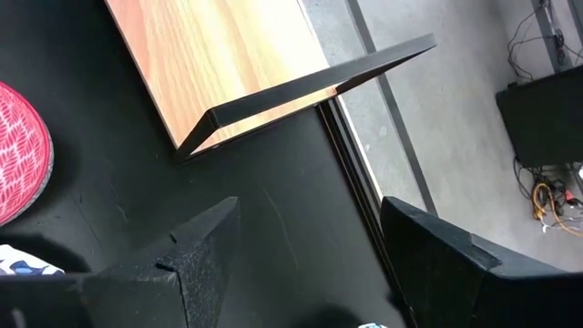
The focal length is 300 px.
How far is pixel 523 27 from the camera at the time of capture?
2.33m

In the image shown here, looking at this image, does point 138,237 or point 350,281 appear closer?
point 138,237

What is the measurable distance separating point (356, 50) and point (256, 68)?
1.47 meters

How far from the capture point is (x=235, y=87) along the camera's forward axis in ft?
1.01

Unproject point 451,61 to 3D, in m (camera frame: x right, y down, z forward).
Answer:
(1.114, -0.699, 2.037)

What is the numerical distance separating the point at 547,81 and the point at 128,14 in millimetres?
2516

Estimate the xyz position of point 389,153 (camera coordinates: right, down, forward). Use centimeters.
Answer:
(54.9, -4.9, 164.6)

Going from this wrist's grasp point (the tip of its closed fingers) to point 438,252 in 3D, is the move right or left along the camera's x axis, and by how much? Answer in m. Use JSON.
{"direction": "right", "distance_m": 0.026}

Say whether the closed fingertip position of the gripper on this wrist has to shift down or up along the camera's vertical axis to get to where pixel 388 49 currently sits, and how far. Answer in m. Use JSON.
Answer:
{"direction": "up", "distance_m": 0.101}

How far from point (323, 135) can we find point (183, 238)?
347 mm

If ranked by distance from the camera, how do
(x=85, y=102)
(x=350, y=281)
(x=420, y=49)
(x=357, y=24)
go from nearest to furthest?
(x=420, y=49) < (x=85, y=102) < (x=350, y=281) < (x=357, y=24)

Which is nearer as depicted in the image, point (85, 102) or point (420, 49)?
point (420, 49)

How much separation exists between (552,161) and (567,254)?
3.388 ft

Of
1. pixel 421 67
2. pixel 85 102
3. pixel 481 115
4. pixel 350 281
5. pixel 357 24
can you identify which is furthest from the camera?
pixel 481 115

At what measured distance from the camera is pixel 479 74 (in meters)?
2.18

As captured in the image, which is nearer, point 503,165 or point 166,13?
point 166,13

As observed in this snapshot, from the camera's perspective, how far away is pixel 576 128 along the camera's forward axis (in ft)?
6.39

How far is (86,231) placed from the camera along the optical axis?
268mm

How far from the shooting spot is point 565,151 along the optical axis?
2.06 m

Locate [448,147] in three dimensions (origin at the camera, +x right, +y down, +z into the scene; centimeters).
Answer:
(102.5, -9.9, 191.3)

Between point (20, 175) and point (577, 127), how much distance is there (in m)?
2.71

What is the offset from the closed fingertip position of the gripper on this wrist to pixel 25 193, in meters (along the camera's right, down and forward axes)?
(-0.198, 0.004, 0.098)

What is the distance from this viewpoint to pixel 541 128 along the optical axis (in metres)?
2.09

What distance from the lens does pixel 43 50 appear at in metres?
0.27

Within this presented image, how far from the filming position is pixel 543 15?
7.377 feet

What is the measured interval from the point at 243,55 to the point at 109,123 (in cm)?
15.1

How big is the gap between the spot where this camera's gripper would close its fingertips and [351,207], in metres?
0.32
